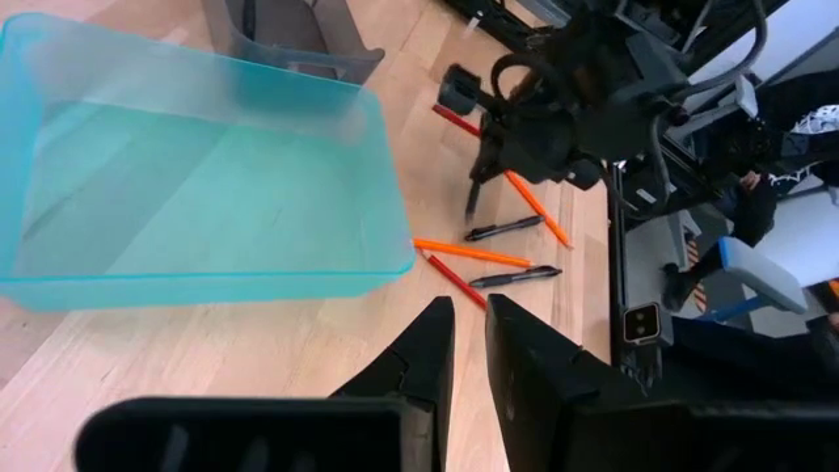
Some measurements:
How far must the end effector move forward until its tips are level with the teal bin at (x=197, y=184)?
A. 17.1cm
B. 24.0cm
B. 24.0cm
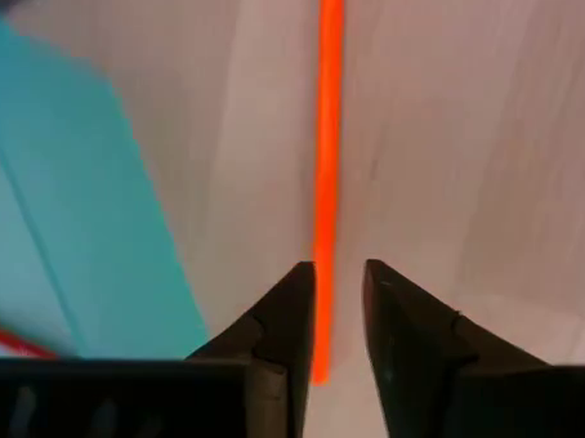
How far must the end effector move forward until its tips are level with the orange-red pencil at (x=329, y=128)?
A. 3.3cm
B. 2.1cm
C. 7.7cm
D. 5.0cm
D. 5.0cm
